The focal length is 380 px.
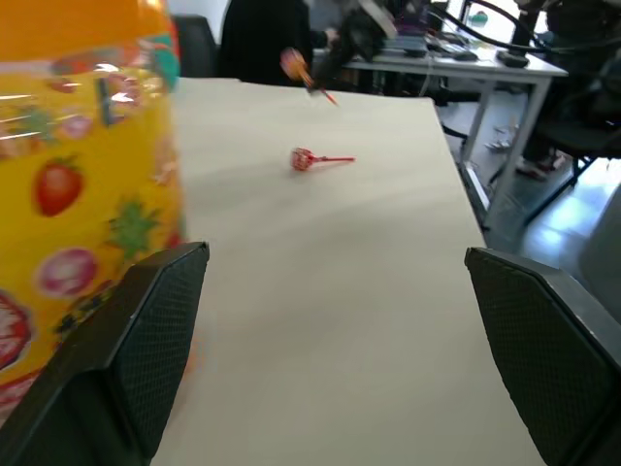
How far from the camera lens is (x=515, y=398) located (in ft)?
0.256

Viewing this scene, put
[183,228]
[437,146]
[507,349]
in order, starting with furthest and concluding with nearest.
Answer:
1. [437,146]
2. [183,228]
3. [507,349]

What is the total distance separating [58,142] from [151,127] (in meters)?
0.031

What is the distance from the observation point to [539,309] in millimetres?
71

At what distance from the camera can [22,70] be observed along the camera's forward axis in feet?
0.265

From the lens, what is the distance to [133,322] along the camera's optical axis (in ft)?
0.204

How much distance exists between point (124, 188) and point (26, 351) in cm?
5.2

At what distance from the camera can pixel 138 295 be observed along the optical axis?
0.222 ft

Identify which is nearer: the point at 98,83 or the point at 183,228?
the point at 98,83

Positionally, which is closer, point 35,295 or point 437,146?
point 35,295

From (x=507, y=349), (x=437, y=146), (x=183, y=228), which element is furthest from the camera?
(x=437, y=146)

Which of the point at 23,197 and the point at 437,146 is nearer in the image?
the point at 23,197

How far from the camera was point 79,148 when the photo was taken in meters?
0.095

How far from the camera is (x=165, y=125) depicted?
4.96 inches

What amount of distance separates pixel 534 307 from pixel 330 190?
1.167 ft

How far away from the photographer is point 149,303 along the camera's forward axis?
2.63 inches

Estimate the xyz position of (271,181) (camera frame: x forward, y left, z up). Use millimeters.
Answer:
(435, 44, 61)

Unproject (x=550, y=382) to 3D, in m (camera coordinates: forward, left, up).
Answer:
(0.067, -0.043, -0.026)

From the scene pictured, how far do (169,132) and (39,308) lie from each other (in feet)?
0.218

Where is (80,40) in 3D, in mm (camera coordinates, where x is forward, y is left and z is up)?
(89, 54, 46)

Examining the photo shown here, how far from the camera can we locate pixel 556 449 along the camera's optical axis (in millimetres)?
66

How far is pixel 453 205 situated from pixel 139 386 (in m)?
0.397

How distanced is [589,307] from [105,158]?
0.374 feet
